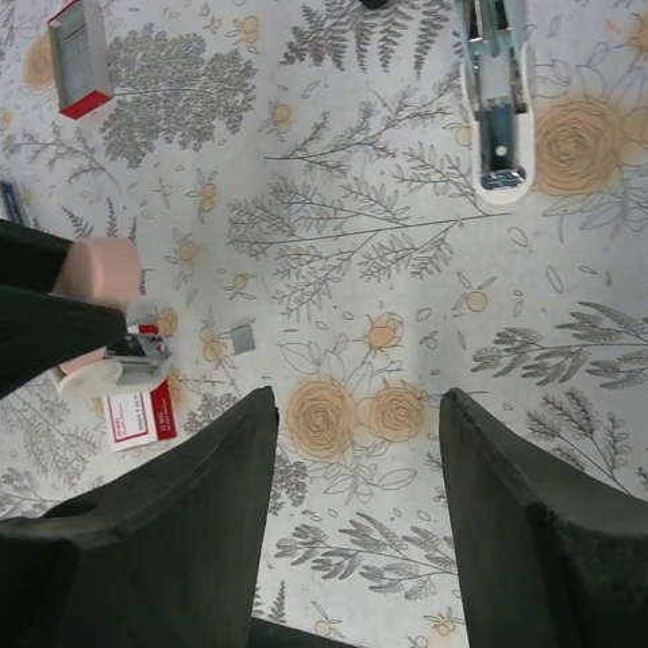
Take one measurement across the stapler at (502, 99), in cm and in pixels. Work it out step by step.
True span ~ 2.5 cm
Edges: (468, 103), (530, 97)
Span in the image = sqrt((530 - 468)**2 + (103 - 97)**2) = 62 px
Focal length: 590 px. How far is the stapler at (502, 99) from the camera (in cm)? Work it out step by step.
Depth = focal length * true span / span in the image = 590 * 2.5 / 62 = 23.8 cm
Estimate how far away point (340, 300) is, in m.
0.294
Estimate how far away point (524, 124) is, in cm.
24.1
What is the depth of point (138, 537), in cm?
6.1
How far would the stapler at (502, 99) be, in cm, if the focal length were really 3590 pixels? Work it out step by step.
Depth = focal length * true span / span in the image = 3590 * 2.5 / 62 = 144.8 cm
